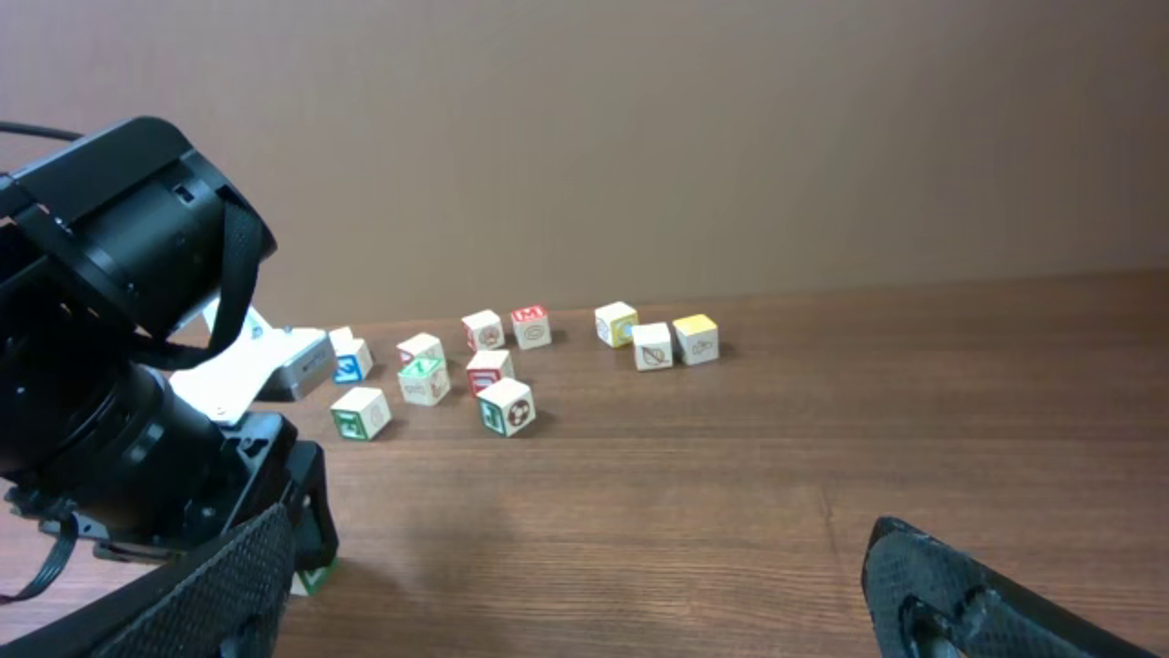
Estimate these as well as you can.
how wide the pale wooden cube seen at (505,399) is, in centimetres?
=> Around 4.2 cm
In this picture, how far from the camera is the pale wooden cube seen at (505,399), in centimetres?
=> Around 44.2 cm
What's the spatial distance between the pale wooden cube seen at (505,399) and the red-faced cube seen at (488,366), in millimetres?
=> Around 55 mm
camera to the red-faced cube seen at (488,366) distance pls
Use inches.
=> Around 19.3 in
